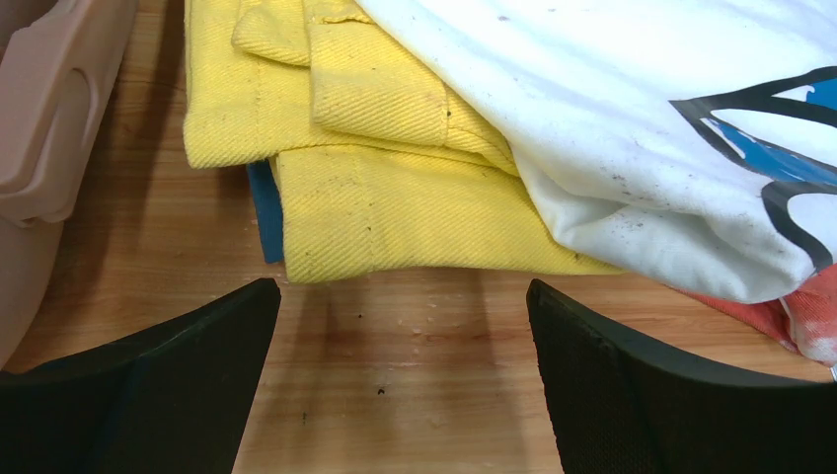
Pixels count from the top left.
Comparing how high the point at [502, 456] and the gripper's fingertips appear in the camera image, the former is lower.
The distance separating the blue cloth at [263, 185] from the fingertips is 0.066 m.
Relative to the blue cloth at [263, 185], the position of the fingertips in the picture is lower.
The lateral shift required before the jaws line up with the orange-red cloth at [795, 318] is 0.179 m right.
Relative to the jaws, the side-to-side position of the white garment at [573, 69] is 0.056 m right.
